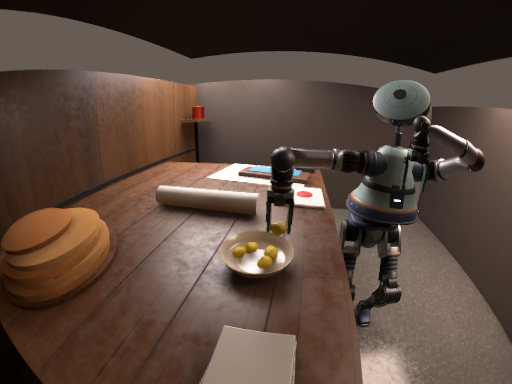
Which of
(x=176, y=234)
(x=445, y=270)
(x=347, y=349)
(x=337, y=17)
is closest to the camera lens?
(x=347, y=349)

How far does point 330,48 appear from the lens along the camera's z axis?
224.2 centimetres

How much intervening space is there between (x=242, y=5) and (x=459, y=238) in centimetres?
317.8

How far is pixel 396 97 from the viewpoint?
73.8cm

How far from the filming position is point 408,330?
1042mm

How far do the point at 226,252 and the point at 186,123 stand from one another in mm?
2465

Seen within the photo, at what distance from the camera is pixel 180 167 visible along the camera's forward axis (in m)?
2.112

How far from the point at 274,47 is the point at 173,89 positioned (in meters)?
1.425

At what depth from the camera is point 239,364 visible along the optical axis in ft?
1.116

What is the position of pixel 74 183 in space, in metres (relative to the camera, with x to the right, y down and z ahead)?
(-1.331, -0.062, 1.193)

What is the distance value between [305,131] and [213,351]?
2.787 metres

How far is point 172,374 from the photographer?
331 millimetres

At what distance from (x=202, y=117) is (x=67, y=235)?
243.0cm

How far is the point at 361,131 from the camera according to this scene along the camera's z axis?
2.629m

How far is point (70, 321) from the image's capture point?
38.4 cm

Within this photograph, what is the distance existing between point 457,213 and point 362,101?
1.887 metres

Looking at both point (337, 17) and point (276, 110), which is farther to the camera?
point (276, 110)

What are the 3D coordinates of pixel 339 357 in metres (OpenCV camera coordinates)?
(0.196, 0.389, 0.377)

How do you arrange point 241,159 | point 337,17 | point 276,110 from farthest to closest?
point 241,159 → point 276,110 → point 337,17

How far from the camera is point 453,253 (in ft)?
5.574

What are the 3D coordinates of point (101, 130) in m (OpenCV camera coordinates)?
(-1.256, -0.500, 1.396)

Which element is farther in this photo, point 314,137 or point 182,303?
point 314,137

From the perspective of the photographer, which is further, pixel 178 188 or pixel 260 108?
pixel 260 108
